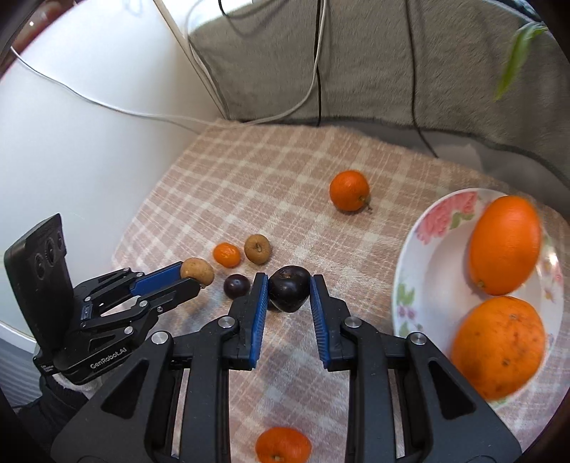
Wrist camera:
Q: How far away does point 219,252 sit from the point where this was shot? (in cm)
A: 20.6 centimetres
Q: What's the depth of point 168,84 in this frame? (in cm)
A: 28.2 centimetres
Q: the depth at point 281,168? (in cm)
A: 26.1 centimetres
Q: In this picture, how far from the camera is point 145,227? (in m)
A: 0.295 metres
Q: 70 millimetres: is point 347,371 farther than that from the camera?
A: yes
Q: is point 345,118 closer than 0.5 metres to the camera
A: yes
